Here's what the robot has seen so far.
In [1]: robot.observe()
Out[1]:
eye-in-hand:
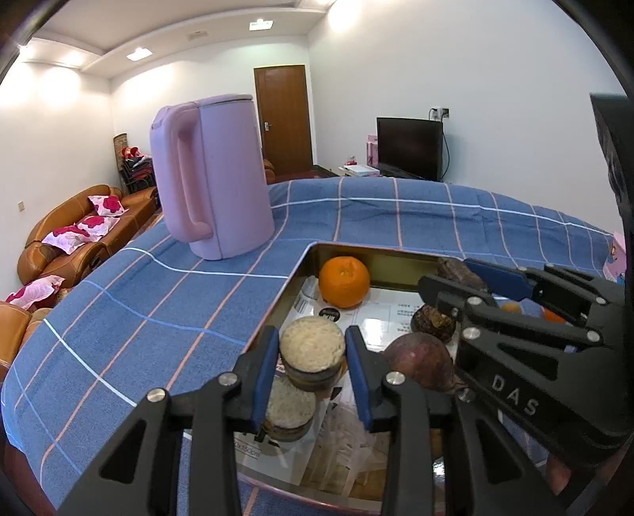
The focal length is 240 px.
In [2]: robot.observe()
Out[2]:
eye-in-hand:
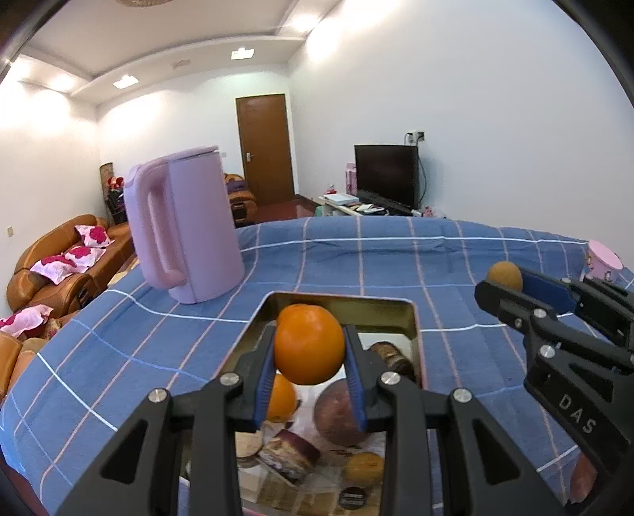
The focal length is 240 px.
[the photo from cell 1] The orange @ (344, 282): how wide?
It's about 4 cm across.
